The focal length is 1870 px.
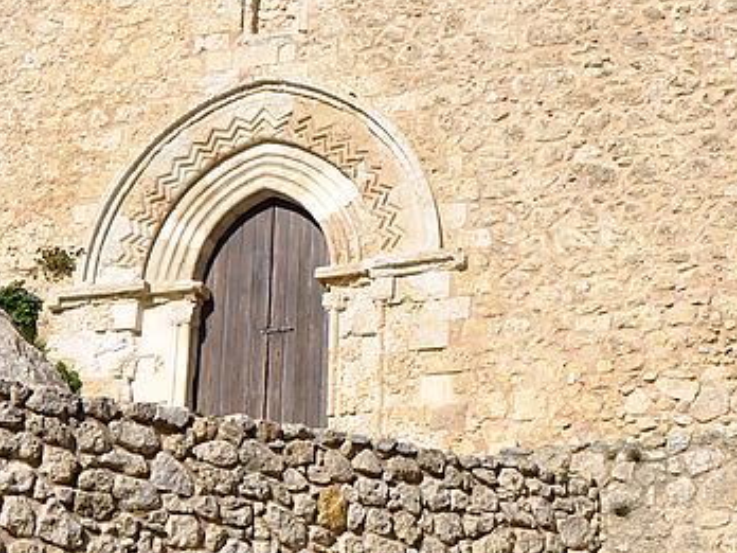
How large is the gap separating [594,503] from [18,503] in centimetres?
380

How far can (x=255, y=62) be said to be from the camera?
14.3 m

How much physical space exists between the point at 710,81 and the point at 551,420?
2601 millimetres

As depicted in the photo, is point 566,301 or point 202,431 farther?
point 566,301

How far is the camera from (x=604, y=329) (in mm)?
12452

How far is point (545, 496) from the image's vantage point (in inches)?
412

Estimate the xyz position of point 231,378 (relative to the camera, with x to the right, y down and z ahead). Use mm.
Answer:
(-1005, 745, 13823)

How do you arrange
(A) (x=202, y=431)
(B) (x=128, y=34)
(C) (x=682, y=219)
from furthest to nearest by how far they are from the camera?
(B) (x=128, y=34) → (C) (x=682, y=219) → (A) (x=202, y=431)

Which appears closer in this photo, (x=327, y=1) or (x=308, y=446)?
(x=308, y=446)

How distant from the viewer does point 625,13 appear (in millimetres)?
13281

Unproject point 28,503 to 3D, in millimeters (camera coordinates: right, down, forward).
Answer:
(-1458, 969, 8081)

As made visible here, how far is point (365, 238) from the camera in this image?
13.5m

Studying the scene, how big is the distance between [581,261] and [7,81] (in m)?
5.17

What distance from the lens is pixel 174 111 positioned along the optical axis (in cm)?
1440

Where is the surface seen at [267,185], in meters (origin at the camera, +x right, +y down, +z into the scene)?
(-0.76, -0.69, 14.04)

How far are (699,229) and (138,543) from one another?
17.7 ft

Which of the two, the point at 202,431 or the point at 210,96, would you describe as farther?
the point at 210,96

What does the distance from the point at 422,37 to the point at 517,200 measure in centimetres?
161

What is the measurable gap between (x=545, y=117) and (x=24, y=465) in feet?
19.8

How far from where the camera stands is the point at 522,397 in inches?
494

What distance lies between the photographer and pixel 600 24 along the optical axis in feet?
43.7

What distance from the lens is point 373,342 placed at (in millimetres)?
13134

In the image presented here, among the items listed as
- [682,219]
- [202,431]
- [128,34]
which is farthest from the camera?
[128,34]
